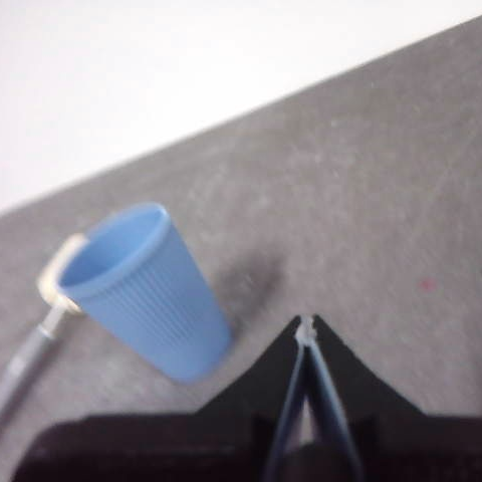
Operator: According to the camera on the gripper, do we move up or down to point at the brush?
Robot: down
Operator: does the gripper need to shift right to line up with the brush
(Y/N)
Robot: N
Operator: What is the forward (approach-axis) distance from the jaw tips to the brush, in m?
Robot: 0.235
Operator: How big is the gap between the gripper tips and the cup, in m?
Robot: 0.172
